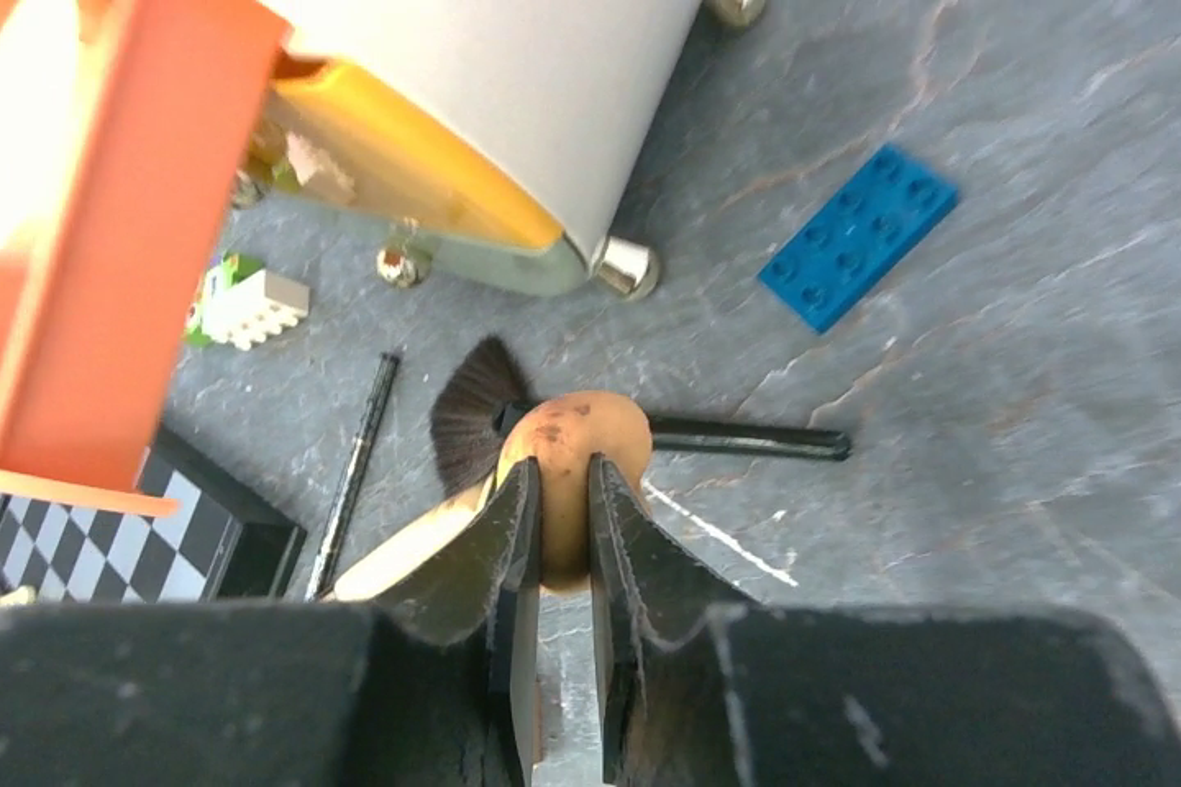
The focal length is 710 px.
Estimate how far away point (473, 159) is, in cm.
16.8
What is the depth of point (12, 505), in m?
0.524
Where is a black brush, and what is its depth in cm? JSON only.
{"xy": [487, 384], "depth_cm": 32.8}
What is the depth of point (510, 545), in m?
0.097
